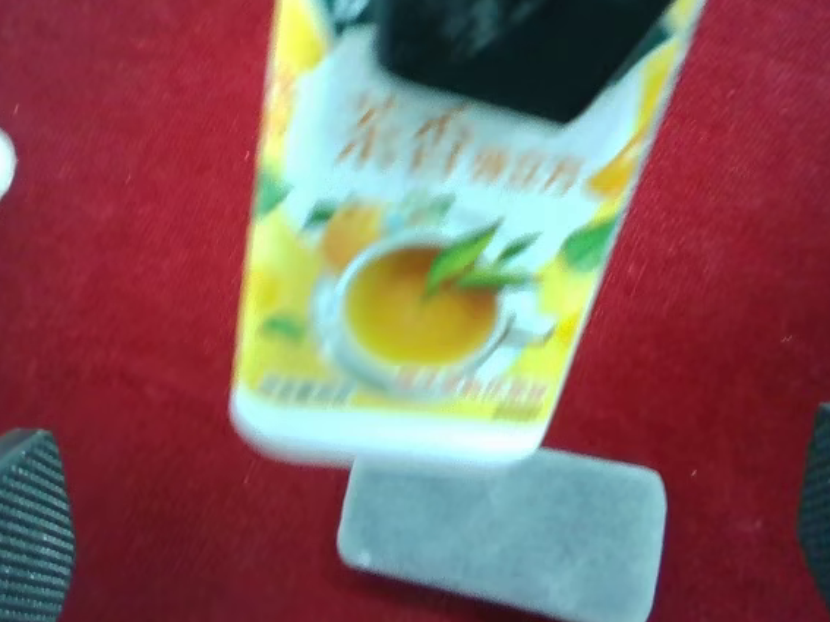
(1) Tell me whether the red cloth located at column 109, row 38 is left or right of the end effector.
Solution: Pretty sure it's left.
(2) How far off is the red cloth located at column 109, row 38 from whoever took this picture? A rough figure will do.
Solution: I'd say 0.43 m.
